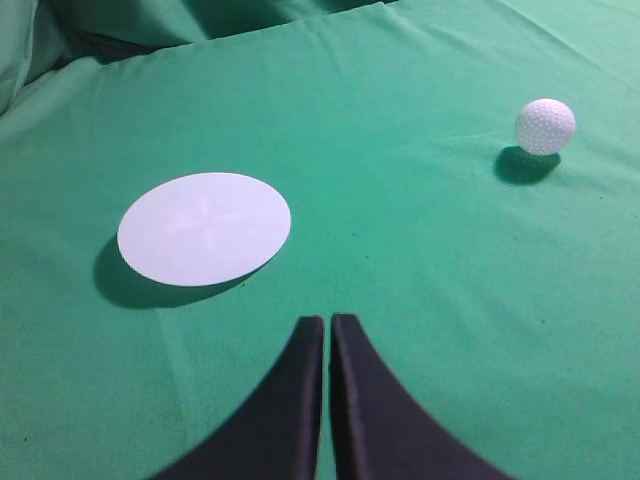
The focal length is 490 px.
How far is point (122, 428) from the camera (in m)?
0.248
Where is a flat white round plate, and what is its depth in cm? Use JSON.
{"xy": [205, 228], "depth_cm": 34.8}
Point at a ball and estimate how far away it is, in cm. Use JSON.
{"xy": [545, 126], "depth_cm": 34.8}
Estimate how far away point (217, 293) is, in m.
0.307
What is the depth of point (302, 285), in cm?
30.2
